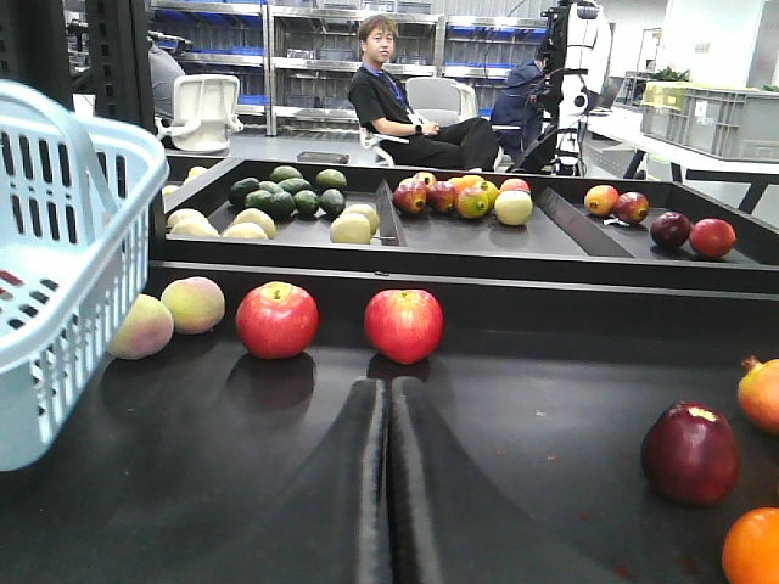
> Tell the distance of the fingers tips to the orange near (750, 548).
420 millimetres
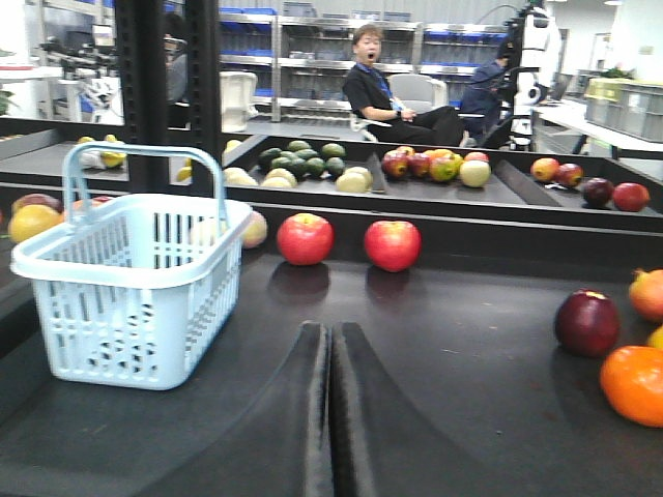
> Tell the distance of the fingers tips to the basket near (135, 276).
405 millimetres
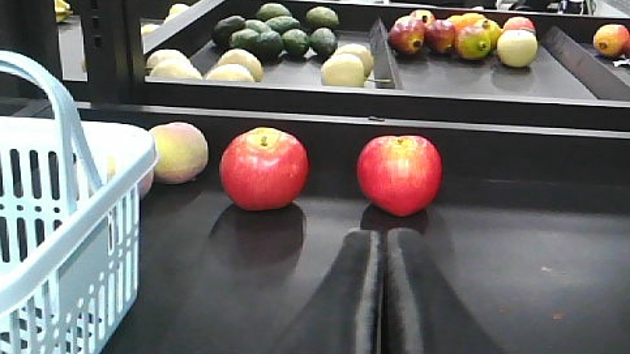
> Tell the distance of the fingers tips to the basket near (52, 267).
323 millimetres
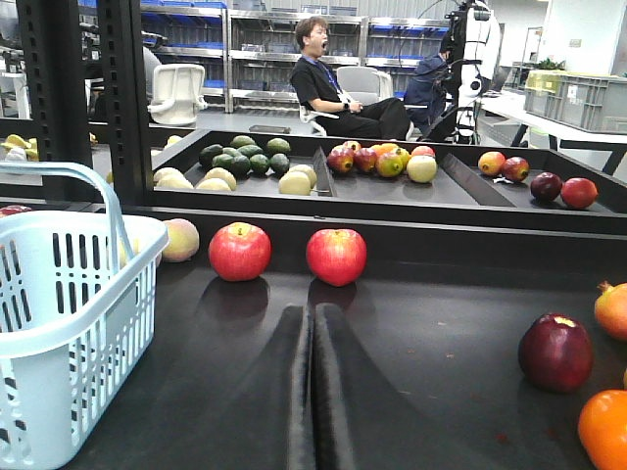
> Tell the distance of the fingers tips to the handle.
403 millimetres
